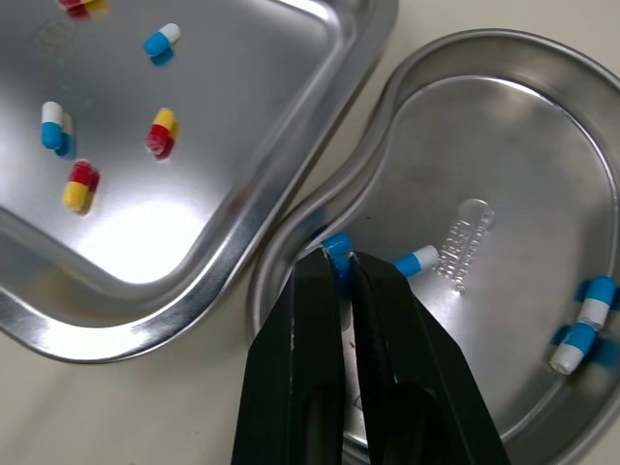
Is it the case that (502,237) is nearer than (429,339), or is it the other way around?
(429,339)

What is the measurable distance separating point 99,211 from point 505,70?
7.29 inches

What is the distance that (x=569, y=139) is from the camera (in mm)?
161

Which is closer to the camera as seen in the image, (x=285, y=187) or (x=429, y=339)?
(x=429, y=339)

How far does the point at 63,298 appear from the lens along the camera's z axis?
0.132m

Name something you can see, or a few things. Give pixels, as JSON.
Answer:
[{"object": "blue-white capsule", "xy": [335, 246]}]

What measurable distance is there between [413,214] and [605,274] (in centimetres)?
7.4

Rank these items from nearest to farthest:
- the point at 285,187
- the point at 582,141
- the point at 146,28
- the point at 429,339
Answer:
the point at 429,339
the point at 285,187
the point at 582,141
the point at 146,28

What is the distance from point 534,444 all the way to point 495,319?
0.139 ft

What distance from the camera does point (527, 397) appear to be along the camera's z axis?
0.127m

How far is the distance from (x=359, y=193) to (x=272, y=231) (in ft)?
0.134

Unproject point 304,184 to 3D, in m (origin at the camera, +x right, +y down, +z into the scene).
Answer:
(-0.003, -0.019, 0.149)

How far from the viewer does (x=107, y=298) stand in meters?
0.136

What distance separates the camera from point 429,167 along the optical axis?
161 millimetres

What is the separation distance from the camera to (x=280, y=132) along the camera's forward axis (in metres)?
0.171

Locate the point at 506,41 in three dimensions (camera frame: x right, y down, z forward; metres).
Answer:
(0.083, -0.082, 0.160)

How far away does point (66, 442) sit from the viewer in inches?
5.10

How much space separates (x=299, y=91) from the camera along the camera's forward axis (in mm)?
179
